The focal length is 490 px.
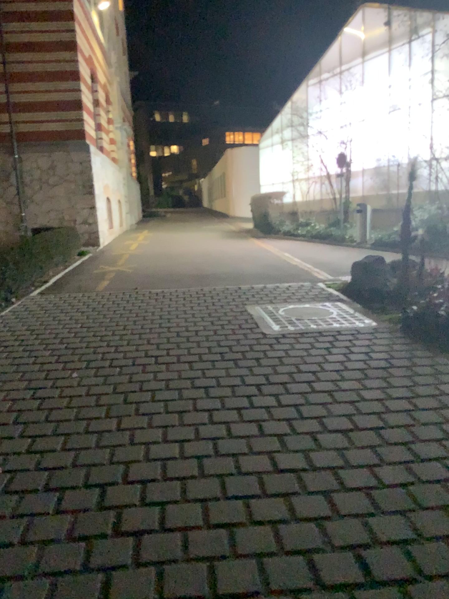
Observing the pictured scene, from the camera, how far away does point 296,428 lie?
3.06 meters

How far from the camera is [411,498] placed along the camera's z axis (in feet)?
7.67

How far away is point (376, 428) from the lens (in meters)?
3.02

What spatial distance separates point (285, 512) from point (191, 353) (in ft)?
7.83

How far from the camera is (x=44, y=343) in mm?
4902

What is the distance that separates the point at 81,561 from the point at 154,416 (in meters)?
1.31

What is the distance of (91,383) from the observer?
12.6ft

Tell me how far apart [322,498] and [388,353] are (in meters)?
2.33

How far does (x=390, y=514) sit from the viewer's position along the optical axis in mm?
2219

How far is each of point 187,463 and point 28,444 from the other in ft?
3.29

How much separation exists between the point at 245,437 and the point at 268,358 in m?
1.45

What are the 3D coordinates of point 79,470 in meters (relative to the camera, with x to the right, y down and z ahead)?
(-0.77, 0.95, 2.63)

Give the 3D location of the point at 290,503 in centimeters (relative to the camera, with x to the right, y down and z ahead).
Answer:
(31, 99, 232)

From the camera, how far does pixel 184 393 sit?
3633 mm

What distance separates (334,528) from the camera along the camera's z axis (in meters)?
2.13

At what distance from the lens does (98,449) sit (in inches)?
112

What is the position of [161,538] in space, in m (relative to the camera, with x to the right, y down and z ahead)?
(-0.26, 1.04, 2.09)
